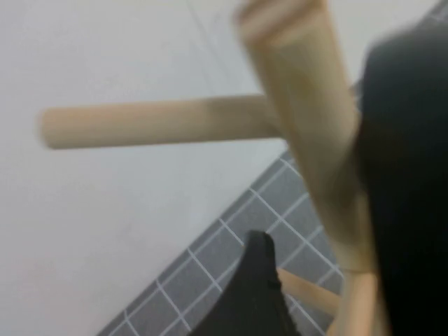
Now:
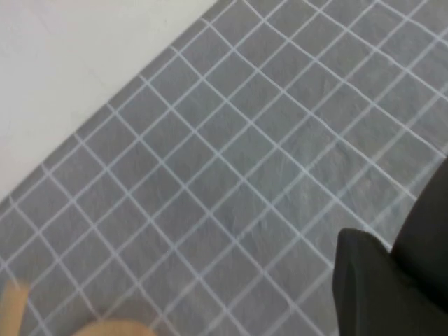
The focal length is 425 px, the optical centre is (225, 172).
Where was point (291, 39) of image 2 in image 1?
out of view
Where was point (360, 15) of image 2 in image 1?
out of view
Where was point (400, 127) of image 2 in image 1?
out of view
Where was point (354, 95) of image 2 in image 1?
out of view
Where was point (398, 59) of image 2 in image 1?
out of view
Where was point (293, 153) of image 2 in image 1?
out of view
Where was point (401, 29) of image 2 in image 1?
out of view
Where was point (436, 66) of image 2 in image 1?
out of view
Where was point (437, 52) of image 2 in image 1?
out of view
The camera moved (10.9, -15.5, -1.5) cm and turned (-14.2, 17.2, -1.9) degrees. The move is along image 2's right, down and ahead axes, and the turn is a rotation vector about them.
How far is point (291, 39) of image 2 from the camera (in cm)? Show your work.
Match in image 1: out of view, so can't triangulate
Depth: about 55.4 cm
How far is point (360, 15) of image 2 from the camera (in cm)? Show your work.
Match in image 1: out of view, so can't triangulate
Depth: about 54.0 cm
